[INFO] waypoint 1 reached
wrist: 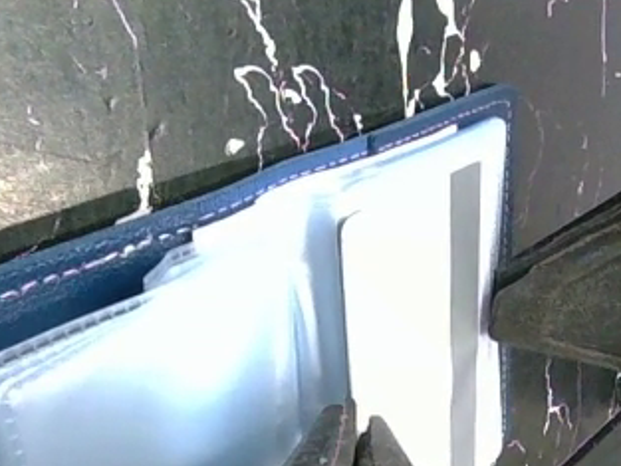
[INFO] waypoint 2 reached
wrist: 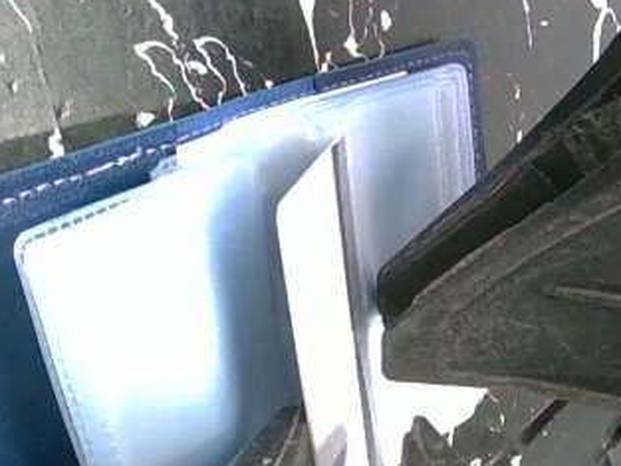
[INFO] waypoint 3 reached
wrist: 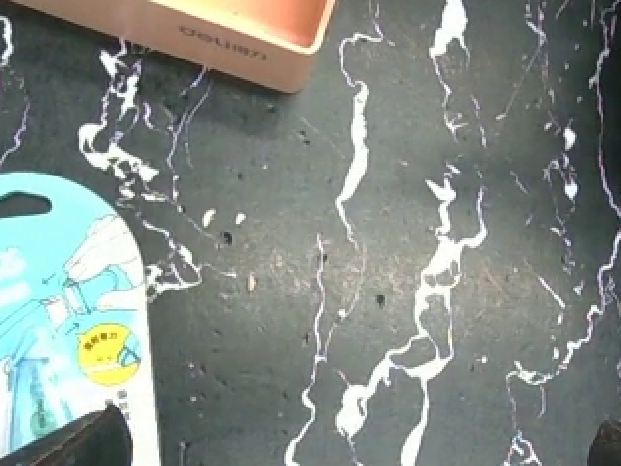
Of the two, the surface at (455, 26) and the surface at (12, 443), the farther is the surface at (455, 26).
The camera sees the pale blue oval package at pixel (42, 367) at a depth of 28 centimeters.
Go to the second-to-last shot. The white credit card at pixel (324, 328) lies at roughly 16 centimeters from the camera.
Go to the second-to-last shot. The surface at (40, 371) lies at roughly 13 centimeters from the camera.
